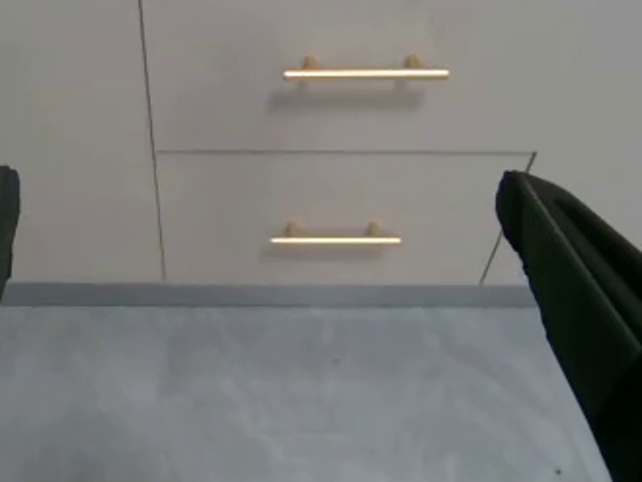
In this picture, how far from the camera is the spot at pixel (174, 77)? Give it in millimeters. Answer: About 569 millimeters.
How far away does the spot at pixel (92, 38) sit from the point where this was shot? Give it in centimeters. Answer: About 53.1 centimeters.
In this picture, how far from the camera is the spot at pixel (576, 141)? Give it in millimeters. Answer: About 678 millimeters.
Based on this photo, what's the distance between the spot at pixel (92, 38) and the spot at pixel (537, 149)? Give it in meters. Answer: About 0.447 meters.
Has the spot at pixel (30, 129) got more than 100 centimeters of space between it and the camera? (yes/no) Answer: No.
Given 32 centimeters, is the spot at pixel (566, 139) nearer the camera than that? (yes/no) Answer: No.
